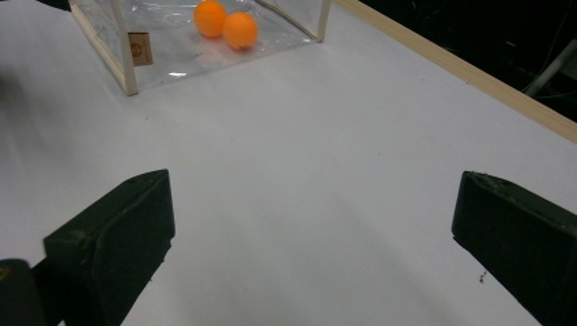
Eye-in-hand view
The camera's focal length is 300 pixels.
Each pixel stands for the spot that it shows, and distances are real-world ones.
distance from the spot at pixel (305, 55) to the spot at pixel (315, 133) is roughly 139 mm
The camera sees the spot at pixel (453, 167) at a depth of 270 mm.
The camera is separated from the spot at pixel (545, 122) by 369 mm.
The estimated depth of the spot at pixel (255, 235) from the camera is 206 mm.
In this image, the depth of the spot at pixel (305, 55) is roughly 367 mm.
From where the picture was taken, the spot at pixel (285, 226) is about 213 mm away.
